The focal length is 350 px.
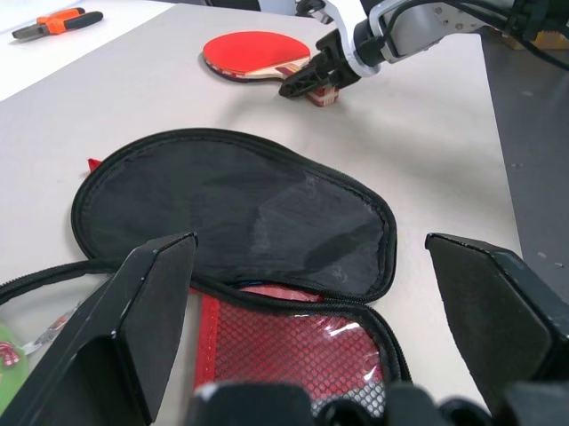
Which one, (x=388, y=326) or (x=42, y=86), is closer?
(x=388, y=326)

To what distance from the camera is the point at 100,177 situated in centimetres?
31.0

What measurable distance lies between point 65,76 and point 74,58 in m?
0.072

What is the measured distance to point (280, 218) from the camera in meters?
0.287

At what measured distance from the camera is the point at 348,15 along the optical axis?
0.359 m

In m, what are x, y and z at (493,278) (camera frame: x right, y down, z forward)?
(0.043, 0.014, 0.072)

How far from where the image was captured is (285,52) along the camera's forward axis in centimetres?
51.3

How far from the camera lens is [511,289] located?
6.7cm

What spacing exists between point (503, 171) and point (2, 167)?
48.7 centimetres

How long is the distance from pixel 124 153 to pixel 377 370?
0.289 m

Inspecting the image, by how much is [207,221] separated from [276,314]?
0.331 feet

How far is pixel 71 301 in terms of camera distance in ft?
0.774

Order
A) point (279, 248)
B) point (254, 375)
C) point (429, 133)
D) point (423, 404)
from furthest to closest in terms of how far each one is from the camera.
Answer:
point (429, 133)
point (279, 248)
point (254, 375)
point (423, 404)

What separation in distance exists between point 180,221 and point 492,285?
9.68 inches

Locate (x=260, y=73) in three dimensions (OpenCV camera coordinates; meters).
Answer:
(-0.033, -0.185, 0.466)

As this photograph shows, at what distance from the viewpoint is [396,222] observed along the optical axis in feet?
0.936

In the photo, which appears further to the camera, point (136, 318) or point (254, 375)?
point (254, 375)

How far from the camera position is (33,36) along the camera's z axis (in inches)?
23.29

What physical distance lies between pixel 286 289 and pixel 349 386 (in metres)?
0.071

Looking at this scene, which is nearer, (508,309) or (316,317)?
(508,309)

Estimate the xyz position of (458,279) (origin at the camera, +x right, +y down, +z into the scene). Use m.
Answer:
(0.043, 0.017, 0.087)

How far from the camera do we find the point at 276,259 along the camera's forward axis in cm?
25.9

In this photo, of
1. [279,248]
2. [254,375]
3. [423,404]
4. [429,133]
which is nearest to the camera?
[423,404]
